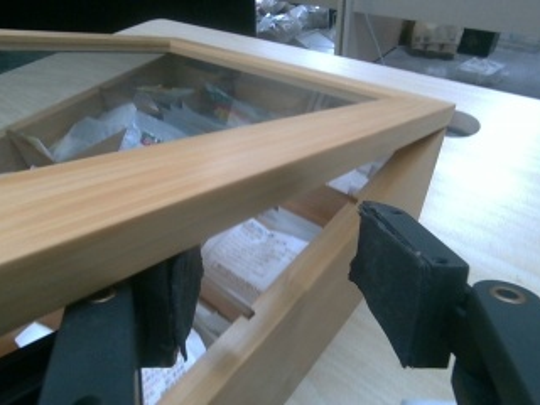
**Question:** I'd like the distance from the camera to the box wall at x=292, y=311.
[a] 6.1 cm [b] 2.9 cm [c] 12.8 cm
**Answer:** [c]

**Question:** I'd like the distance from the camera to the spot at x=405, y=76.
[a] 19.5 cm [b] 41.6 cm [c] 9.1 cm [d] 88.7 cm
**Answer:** [b]

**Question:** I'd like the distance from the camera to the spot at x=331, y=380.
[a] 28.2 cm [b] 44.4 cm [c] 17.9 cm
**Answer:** [c]

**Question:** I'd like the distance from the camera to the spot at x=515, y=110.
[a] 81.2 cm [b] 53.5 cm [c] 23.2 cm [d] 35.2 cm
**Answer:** [d]

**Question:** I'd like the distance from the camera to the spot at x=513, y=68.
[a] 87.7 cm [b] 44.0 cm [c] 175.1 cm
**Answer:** [c]

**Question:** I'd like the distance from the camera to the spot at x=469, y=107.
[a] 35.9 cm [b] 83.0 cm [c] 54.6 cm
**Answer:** [a]

